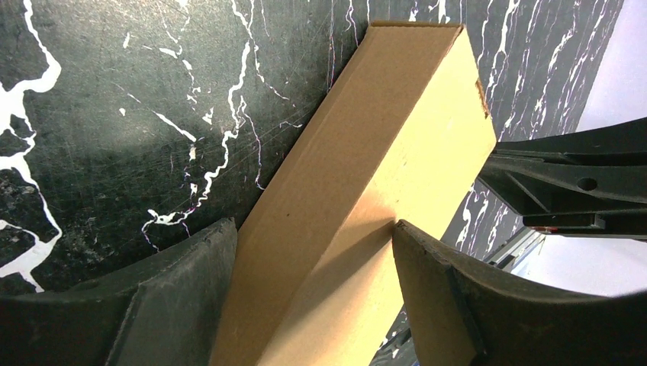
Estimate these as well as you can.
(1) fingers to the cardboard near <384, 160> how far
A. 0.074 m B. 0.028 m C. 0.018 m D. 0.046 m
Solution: D.
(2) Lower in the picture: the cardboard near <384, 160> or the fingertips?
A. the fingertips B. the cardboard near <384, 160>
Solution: A.
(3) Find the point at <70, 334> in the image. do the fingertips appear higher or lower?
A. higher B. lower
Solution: A.
